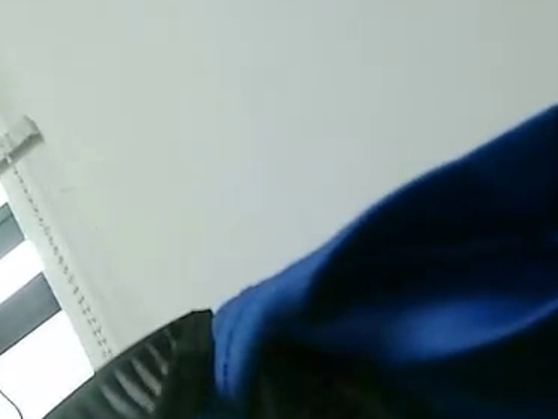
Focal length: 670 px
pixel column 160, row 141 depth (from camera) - 663 mm
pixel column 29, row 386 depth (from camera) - 1231 mm
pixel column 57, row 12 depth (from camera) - 705 mm
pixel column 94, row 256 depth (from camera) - 728 mm
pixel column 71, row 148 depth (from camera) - 722 mm
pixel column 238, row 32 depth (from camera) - 603 mm
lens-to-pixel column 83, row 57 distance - 696 mm
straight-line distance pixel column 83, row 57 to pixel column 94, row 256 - 211 mm
